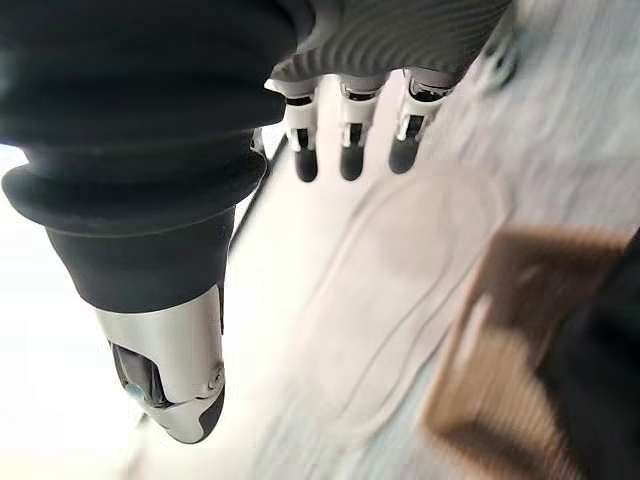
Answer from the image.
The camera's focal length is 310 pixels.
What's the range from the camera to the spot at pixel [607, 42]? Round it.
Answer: About 57 centimetres
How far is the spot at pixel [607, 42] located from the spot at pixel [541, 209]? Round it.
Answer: About 34 centimetres
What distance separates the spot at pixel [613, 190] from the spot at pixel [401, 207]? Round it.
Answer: About 41 centimetres
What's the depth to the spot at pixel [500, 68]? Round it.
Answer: About 73 centimetres
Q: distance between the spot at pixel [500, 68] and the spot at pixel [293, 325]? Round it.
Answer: About 87 centimetres
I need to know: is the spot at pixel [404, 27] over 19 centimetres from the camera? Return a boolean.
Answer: False
